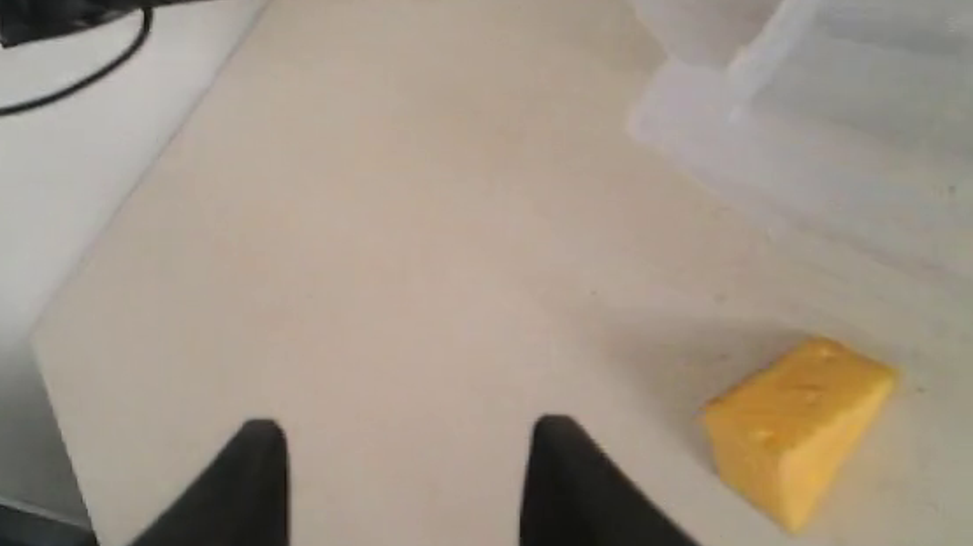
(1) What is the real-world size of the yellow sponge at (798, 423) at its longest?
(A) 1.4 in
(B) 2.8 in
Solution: B
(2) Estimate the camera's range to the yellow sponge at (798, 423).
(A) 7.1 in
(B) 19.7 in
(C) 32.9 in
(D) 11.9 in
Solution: D
